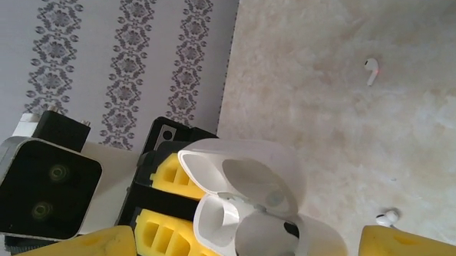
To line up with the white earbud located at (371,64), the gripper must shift right.
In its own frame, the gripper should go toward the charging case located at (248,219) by 0.0 centimeters right and 0.5 centimeters up.
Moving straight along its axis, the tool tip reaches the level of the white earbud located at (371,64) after 29.9 centimeters.
